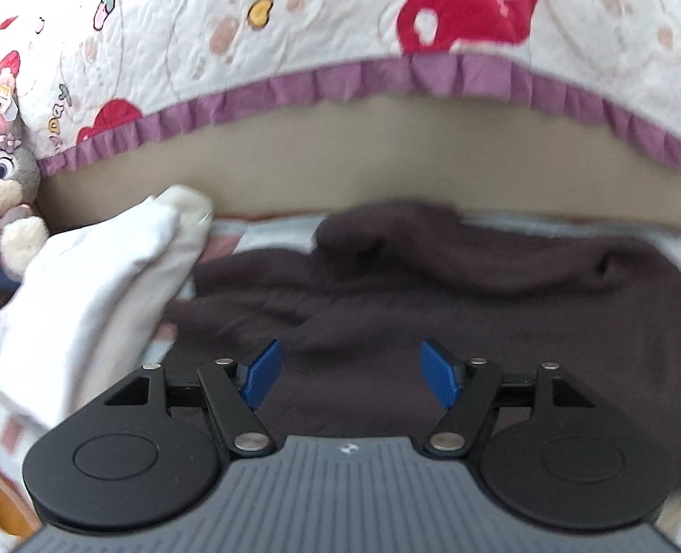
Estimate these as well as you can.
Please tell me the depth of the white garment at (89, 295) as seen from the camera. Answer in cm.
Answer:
Around 28.5 cm.
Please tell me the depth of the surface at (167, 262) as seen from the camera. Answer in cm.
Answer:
Around 39.3 cm.
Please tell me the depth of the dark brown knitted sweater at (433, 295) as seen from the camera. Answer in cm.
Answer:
Around 31.6 cm.
